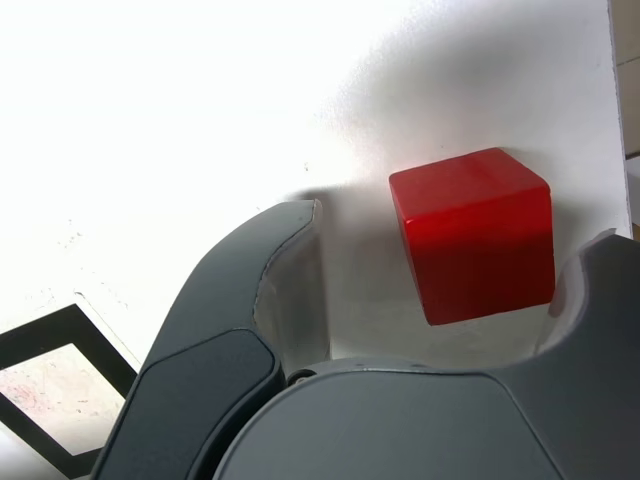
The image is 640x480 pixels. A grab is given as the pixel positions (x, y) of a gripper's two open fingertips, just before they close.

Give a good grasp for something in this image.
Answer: [[361, 259], [563, 226]]

